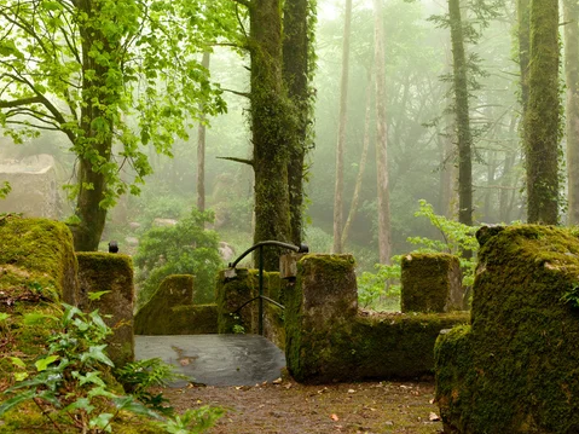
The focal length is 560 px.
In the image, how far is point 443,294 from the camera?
683 centimetres

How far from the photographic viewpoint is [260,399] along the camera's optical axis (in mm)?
5394

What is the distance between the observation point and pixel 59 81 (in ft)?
30.7

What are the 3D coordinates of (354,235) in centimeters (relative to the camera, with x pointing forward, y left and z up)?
(3716, -431, -120)

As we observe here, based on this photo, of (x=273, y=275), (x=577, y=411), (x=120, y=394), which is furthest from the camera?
(x=273, y=275)

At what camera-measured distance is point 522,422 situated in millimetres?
3101

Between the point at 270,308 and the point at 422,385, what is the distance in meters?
3.41

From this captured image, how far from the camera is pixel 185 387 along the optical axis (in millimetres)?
6080

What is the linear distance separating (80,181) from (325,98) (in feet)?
103

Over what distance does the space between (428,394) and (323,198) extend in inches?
1259

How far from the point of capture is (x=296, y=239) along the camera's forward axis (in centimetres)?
1119

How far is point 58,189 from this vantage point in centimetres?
3276

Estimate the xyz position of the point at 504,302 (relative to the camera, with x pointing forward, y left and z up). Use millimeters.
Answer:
(3354, -1273, -509)

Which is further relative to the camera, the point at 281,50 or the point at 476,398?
the point at 281,50

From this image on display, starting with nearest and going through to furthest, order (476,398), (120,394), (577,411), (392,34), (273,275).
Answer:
(120,394), (577,411), (476,398), (273,275), (392,34)

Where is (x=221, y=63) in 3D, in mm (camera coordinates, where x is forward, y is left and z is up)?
(43033, 5225, 11829)

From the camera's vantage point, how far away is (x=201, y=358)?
6.76 m

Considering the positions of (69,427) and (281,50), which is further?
(281,50)

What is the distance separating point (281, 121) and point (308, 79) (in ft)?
8.36

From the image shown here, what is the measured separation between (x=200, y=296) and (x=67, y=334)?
13.0 metres

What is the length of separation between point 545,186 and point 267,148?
17.4ft

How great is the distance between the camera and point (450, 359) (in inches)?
146

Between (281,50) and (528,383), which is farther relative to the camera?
(281,50)
